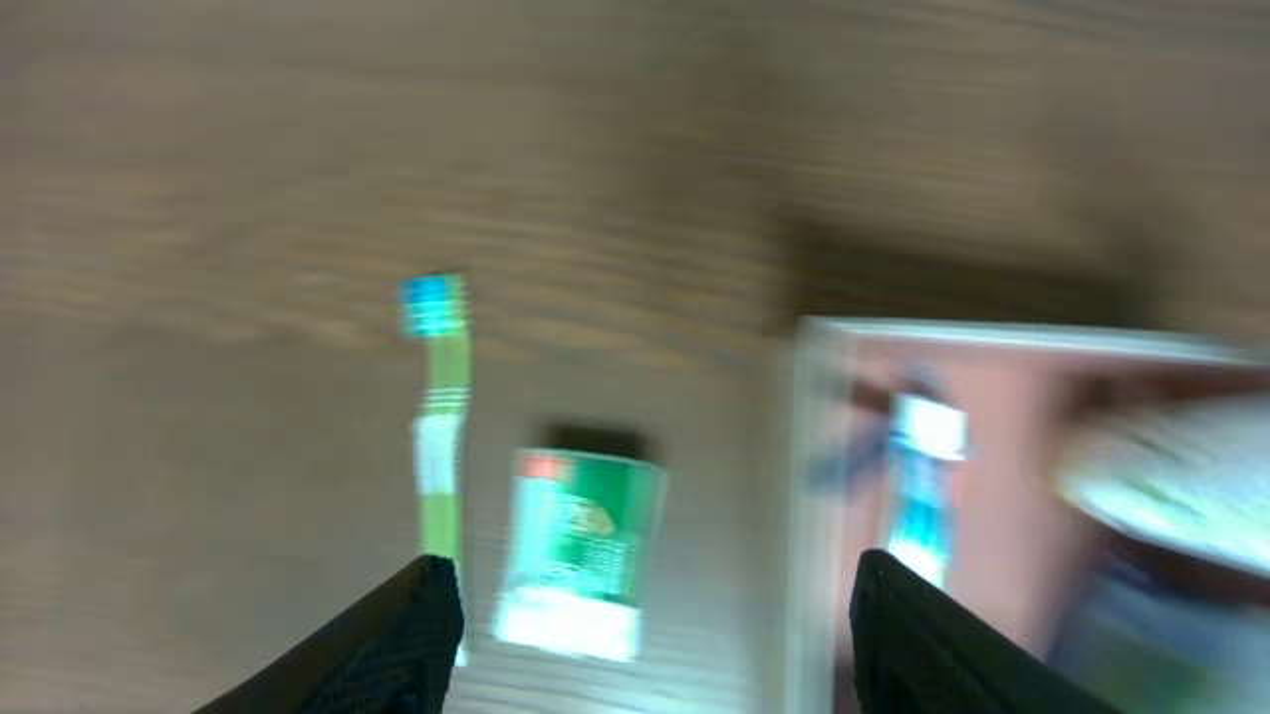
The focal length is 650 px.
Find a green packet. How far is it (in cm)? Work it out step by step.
Pixel: (588, 496)
Endpoints: (566, 652), (594, 454)
Apparent size = sqrt((594 - 566)^2 + (652 - 454)^2) = 200 px
Physical size ≈ 8.7 cm
Distance from the camera = focal length * physical size / apparent size = 650 * 8.7 / 200 = 28.3 cm
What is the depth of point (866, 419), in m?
0.318
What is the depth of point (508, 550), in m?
0.311
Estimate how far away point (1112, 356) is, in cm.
27.2
